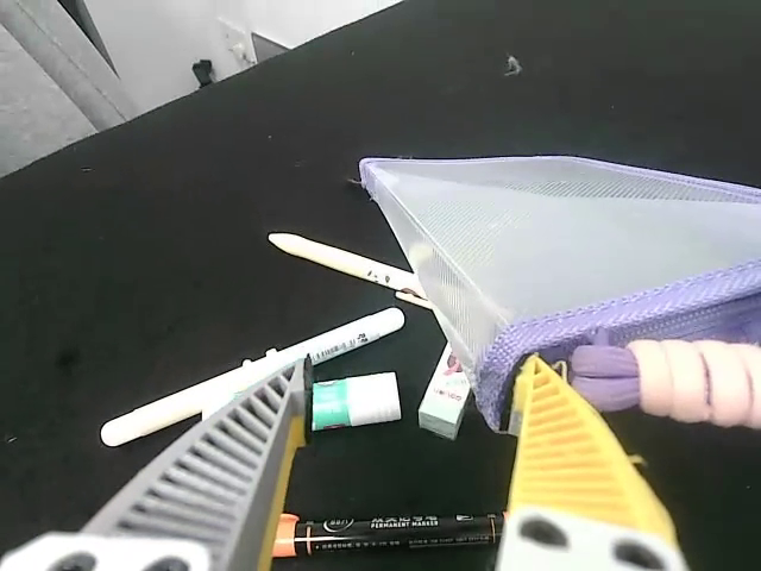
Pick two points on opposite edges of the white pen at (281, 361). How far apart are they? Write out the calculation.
Actual span ≈ 15.2 cm
Edge pixels: (101, 436), (401, 312)
Span in the image = sqrt((401 - 101)^2 + (436 - 312)^2) = 325 px
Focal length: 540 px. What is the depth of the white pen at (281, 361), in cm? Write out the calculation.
Distance from the camera = focal length * actual span / span in the image = 540 * 15.2 / 325 = 25.3 cm
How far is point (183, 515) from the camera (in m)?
0.08
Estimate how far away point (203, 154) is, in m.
0.42
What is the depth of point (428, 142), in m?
0.40
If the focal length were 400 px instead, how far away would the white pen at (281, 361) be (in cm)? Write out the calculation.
Distance from the camera = focal length * actual span / span in the image = 400 * 15.2 / 325 = 18.7 cm
